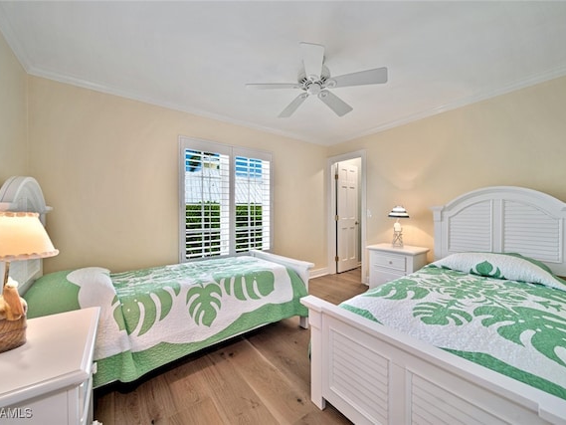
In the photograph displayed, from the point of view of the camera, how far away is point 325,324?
4.68 ft

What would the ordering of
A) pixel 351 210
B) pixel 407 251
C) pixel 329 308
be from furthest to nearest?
1. pixel 351 210
2. pixel 407 251
3. pixel 329 308

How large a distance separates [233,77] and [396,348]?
8.16 feet

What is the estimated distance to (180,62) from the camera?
2036 millimetres

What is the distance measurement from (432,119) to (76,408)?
3966 mm

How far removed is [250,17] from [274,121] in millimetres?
1845

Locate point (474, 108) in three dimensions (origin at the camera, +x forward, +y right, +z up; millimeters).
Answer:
(2685, 2203, 1187)

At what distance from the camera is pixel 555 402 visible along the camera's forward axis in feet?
2.27

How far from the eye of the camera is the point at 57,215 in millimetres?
2205

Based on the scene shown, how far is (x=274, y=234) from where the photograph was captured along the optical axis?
12.1 feet

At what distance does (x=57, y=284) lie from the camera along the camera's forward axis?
157cm

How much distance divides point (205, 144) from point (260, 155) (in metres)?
0.83

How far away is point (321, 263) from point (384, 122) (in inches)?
101

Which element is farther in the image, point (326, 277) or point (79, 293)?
point (326, 277)

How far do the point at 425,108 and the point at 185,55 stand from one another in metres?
2.83

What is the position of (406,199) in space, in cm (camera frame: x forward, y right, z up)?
(332, 176, 18)

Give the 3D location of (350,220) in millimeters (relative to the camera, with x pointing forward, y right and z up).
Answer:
(4692, 1361, -161)

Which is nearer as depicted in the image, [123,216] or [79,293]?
[79,293]

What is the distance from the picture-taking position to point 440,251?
2815 millimetres

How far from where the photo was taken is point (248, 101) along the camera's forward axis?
108 inches

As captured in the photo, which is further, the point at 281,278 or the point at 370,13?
the point at 281,278

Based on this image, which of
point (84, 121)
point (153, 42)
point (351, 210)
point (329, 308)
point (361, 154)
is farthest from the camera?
point (351, 210)

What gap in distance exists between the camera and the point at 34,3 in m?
1.46
